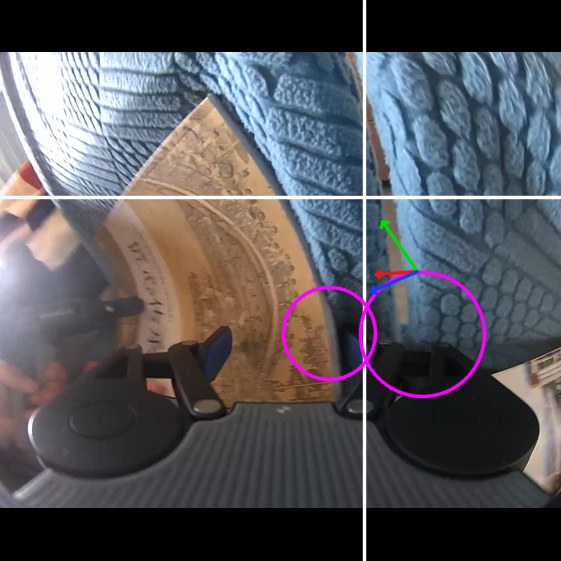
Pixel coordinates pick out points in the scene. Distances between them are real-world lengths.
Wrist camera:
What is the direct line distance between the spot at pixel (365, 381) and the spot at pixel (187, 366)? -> About 2.1 inches
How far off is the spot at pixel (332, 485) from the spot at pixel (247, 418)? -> About 1.0 inches
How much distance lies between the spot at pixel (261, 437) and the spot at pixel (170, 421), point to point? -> About 0.8 inches
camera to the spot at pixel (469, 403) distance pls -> About 1.9 inches
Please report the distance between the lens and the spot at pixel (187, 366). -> About 3.0 inches
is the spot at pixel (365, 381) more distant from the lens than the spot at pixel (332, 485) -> Yes
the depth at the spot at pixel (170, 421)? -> About 1.9 inches
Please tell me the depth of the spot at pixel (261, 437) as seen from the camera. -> About 1.8 inches
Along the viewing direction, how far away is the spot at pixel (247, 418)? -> About 2.1 inches
